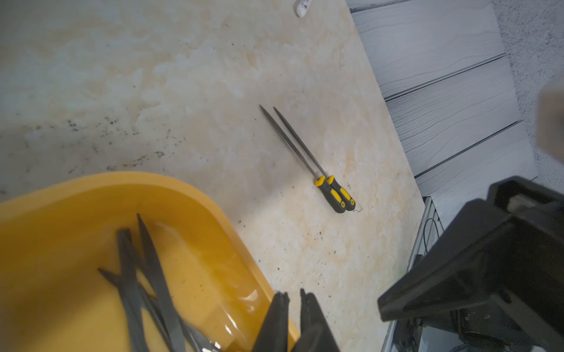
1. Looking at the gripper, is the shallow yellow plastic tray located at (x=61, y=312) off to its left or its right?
Left
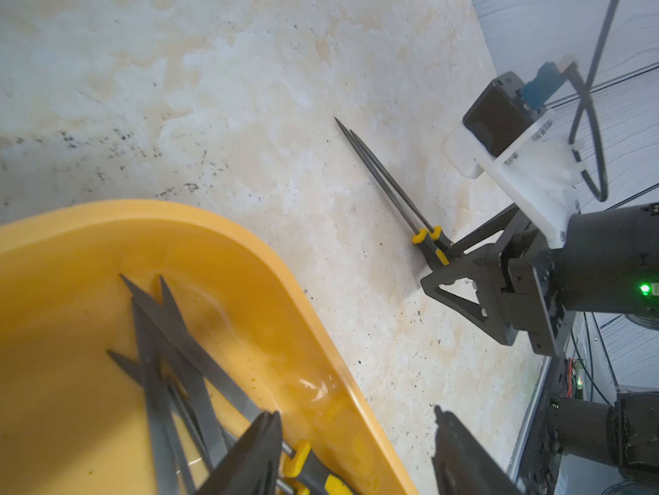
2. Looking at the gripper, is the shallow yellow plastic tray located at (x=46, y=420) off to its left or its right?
Left
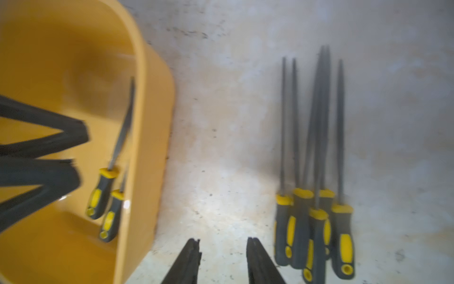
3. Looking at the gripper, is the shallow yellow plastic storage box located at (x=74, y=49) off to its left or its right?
Left
